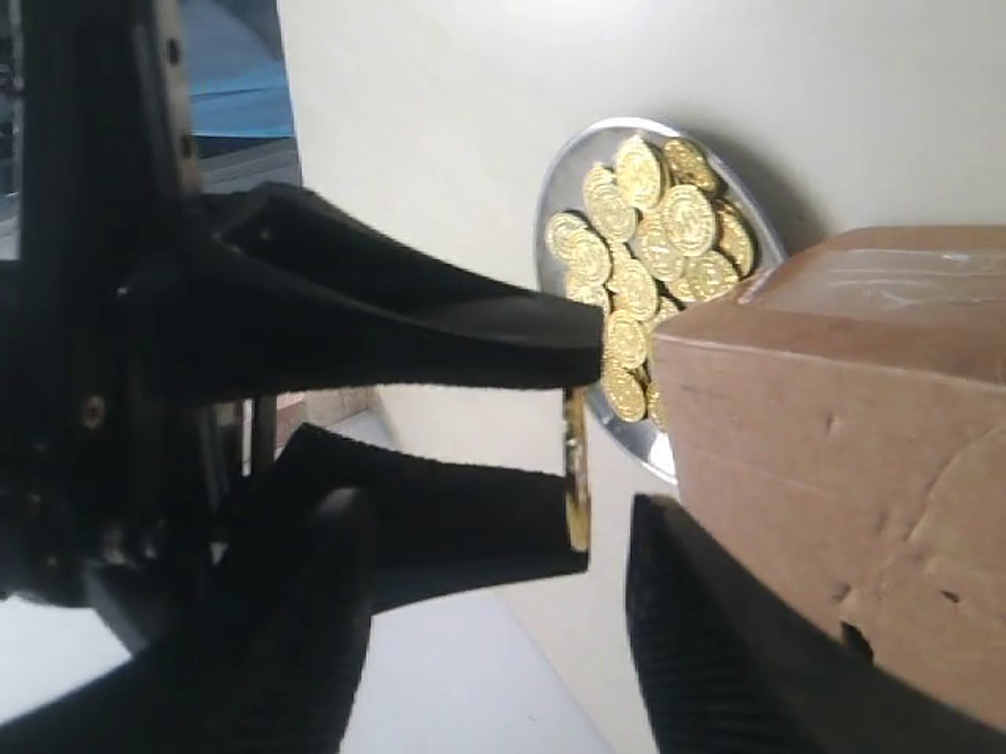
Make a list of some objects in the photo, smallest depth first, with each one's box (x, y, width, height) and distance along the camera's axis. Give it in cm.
1. brown cardboard box: [654, 228, 352, 502], 19.3 cm
2. round metal plate: [534, 118, 254, 367], 43.3 cm

